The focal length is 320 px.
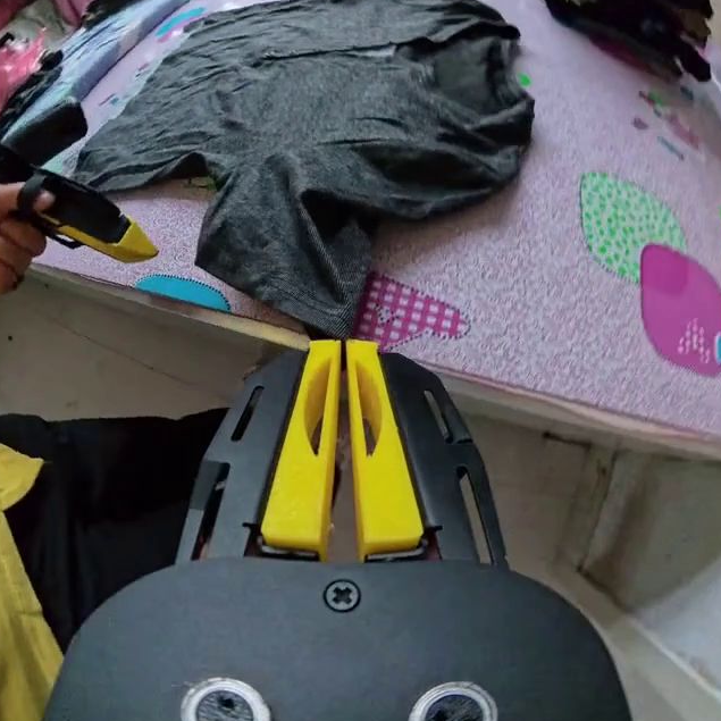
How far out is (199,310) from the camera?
26.5 centimetres

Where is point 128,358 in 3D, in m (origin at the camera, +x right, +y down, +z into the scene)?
(-0.824, -0.001, 0.955)

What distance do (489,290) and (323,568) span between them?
0.776 feet

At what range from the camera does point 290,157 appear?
239 millimetres

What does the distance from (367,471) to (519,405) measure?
0.628 ft

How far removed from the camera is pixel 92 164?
320mm

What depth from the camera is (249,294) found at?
23.8 centimetres

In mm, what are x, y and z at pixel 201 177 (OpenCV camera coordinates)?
(-178, -206, 296)

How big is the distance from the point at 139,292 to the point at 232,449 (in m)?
0.299

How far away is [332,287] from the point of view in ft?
0.765

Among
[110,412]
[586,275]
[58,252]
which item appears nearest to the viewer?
[586,275]

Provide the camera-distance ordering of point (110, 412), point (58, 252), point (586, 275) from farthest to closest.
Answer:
1. point (110, 412)
2. point (58, 252)
3. point (586, 275)

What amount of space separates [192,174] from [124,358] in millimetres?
957

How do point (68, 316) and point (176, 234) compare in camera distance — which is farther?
point (68, 316)

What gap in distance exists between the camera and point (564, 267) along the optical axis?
0.768 feet

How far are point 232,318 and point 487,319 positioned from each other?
21.1cm

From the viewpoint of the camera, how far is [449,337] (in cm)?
23.5

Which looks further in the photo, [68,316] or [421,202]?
[68,316]

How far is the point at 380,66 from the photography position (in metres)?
0.290

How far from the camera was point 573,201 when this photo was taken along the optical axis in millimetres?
243

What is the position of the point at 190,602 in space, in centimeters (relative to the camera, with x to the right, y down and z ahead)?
(-2.8, 4.2, 4.1)

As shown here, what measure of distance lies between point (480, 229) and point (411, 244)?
6.3 centimetres
